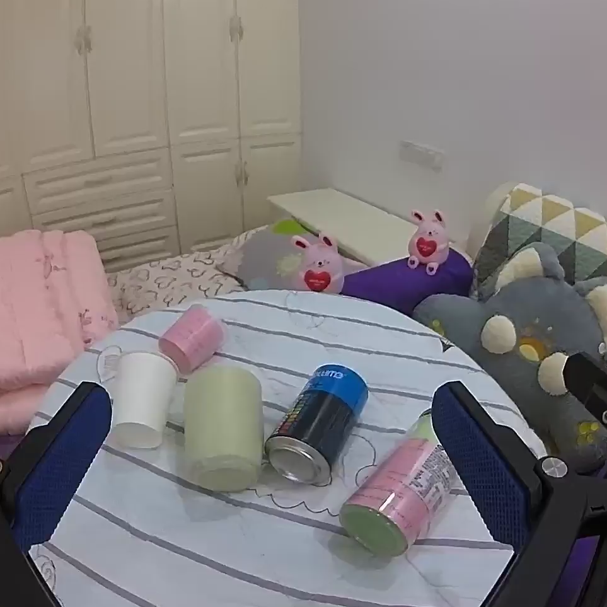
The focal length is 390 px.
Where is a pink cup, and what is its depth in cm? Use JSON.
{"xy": [195, 335], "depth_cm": 45.2}
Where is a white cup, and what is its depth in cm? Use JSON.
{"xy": [145, 377], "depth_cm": 36.9}
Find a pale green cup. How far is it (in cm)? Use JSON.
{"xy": [222, 403], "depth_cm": 33.4}
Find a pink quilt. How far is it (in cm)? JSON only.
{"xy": [44, 323], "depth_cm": 85.9}
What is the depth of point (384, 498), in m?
0.239
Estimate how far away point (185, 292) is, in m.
1.469
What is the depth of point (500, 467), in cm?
6.9
